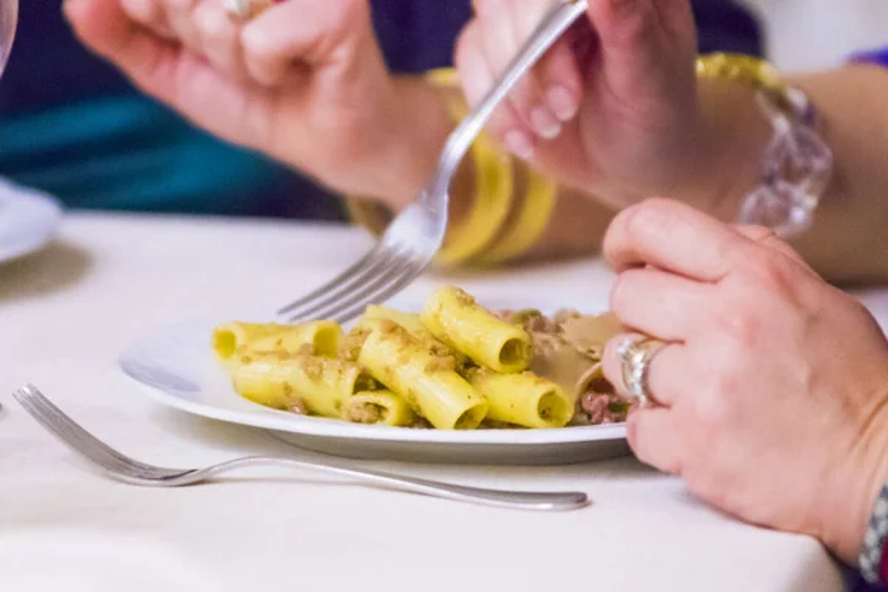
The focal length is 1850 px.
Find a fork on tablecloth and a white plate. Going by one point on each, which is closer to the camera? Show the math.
Fork on tablecloth: pixel (204, 474), depth ≈ 63.3 cm
White plate: pixel (212, 397), depth ≈ 69.6 cm
Compare the depths: 63.3 < 69.6
Answer: fork on tablecloth
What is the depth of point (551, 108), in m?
0.887
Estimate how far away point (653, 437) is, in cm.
61.9
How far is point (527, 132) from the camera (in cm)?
92.1
